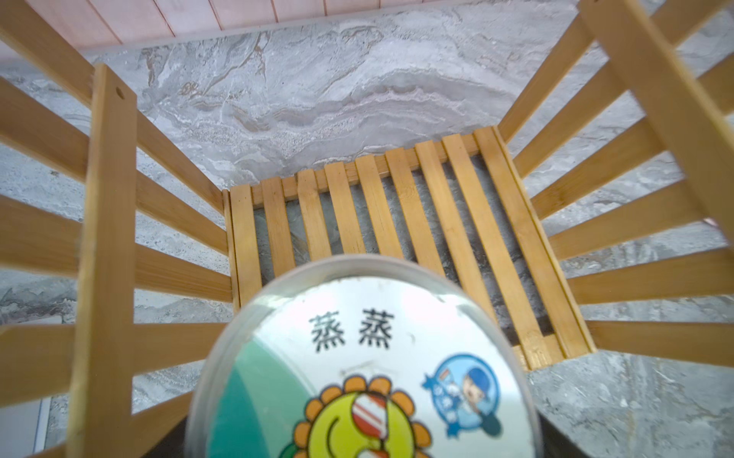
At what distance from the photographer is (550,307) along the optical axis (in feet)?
0.693

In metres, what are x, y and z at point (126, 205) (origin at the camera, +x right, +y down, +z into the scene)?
(-0.113, -0.013, 0.124)

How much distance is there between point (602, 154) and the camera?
0.542 feet

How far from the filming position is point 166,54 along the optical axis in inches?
12.37

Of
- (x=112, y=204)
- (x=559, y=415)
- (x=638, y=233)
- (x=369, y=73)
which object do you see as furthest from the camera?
(x=369, y=73)

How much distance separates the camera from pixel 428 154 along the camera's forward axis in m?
0.251

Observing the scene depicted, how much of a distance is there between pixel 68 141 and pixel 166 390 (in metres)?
0.196

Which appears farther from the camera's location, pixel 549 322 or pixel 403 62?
pixel 403 62

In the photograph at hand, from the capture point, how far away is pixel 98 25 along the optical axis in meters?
0.324

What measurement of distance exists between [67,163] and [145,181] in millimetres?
37

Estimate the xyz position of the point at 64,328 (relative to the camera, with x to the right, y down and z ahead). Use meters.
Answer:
(-0.105, 0.031, 0.091)

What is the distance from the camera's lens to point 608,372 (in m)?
0.219

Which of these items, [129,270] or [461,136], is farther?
[461,136]

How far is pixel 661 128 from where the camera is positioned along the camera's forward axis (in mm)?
125

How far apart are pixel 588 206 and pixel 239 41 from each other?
1.421 feet

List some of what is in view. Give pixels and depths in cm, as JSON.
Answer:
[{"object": "jar", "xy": [366, 357], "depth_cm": 6.1}]

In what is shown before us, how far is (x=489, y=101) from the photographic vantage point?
0.964 ft

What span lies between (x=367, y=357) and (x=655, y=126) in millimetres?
177
